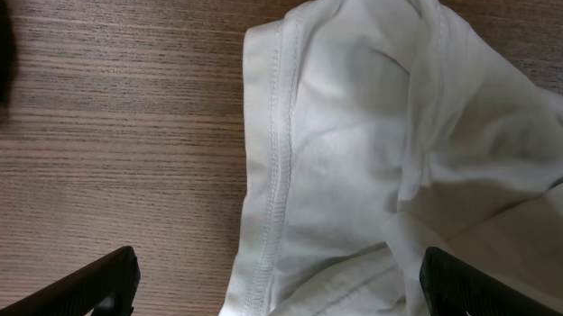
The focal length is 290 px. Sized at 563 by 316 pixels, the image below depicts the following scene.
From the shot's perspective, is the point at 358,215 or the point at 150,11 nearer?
the point at 150,11

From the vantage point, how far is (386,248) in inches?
5.80

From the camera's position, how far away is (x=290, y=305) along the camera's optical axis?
0.152 m

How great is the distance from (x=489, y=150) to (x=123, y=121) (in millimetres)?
161

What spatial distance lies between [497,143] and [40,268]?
225mm

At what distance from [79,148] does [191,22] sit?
74mm

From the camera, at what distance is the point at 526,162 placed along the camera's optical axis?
13.0 centimetres

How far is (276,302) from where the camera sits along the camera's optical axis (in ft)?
0.512

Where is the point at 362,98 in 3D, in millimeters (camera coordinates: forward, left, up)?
(125, -34, 25)

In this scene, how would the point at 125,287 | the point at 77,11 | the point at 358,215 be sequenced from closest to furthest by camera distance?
1. the point at 125,287
2. the point at 77,11
3. the point at 358,215

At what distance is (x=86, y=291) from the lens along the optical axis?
0.071 metres

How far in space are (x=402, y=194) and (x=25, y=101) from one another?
0.551ft

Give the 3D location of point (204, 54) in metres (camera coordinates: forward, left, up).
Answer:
(0.120, 0.032, 0.043)

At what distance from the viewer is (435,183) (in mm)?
133

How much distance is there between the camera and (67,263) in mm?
145

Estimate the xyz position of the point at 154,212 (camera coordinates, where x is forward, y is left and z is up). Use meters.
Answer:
(0.140, 0.061, -0.026)

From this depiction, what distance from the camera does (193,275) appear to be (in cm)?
15.3

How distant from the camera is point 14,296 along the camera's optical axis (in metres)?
0.149

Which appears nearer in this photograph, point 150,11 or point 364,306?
point 150,11

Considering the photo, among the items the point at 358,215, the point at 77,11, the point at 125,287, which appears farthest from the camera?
the point at 358,215

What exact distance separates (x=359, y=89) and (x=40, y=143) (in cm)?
14.0

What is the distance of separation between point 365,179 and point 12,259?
0.576ft
